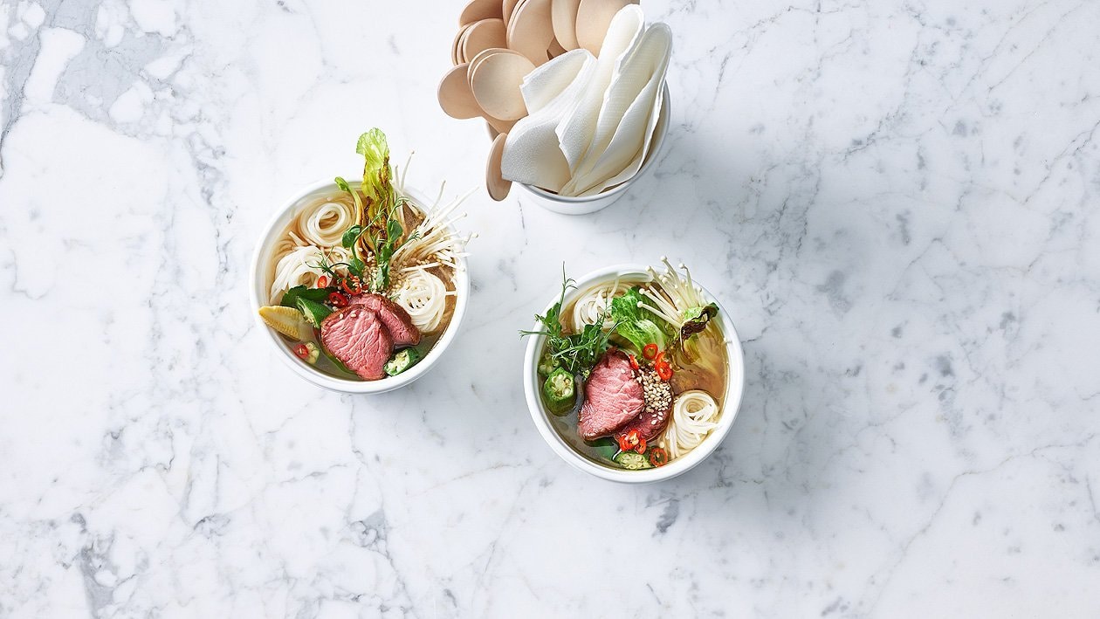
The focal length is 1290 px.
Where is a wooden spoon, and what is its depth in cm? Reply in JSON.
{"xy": [500, 85], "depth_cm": 65.8}
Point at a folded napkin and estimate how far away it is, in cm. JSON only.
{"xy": [626, 115], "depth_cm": 63.9}
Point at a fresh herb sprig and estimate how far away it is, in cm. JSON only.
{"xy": [375, 211], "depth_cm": 70.6}
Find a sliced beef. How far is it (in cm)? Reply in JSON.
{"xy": [609, 397], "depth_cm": 69.3}
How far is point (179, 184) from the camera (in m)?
0.773
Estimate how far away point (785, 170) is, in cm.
76.0
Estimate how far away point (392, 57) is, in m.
0.768
